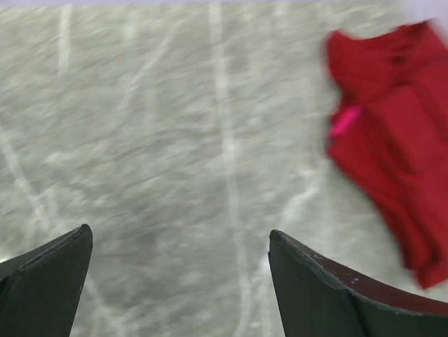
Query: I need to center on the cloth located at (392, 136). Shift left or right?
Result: right
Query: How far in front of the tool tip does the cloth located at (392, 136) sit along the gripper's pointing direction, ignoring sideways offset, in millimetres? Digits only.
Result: 176
